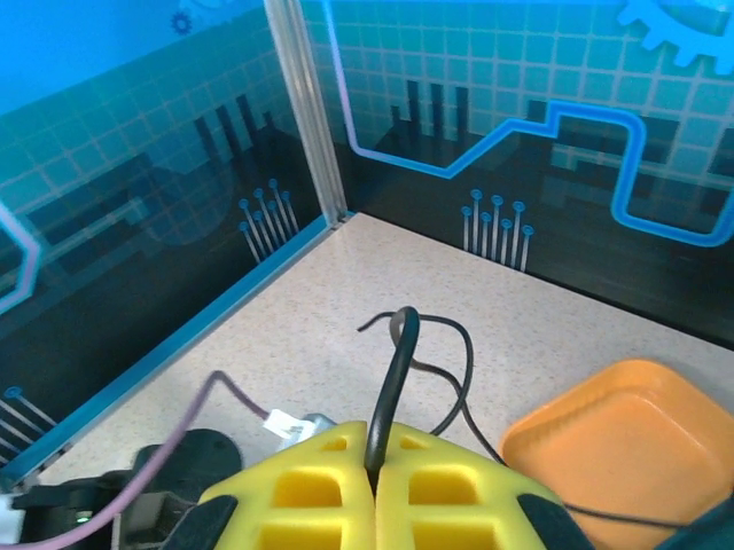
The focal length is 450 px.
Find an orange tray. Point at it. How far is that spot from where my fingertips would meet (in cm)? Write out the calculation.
Where the fingertips would meet: at (375, 446), depth ≈ 9.3 cm
Orange tray: at (638, 444), depth ≈ 52.3 cm
Ahead = object depth - fingertip depth = 52.3 - 9.3 = 43.0 cm
Right of the fingertips ≈ 31.6 cm
Down from the fingertips ≈ 15.9 cm
Distance = √(ahead² + right² + down²) = √(43.0² + 31.6² + 15.9²) = 55.7 cm
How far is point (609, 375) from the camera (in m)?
0.538
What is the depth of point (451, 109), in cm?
66.3
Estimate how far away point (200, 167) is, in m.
0.724
